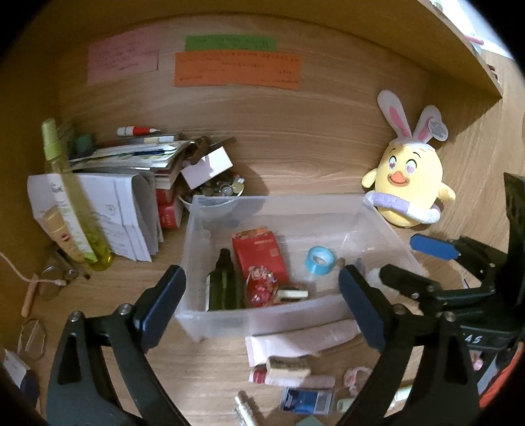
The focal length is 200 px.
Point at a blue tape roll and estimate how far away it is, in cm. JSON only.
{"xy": [320, 259], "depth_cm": 26.1}
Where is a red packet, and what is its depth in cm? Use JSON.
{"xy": [259, 254], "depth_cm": 25.1}
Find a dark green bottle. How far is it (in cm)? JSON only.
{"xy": [225, 285], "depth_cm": 20.4}
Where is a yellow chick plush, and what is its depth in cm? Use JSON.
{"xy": [407, 183], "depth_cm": 29.4}
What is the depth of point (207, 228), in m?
0.286
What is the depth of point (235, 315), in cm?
13.6
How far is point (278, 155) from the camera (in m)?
0.367
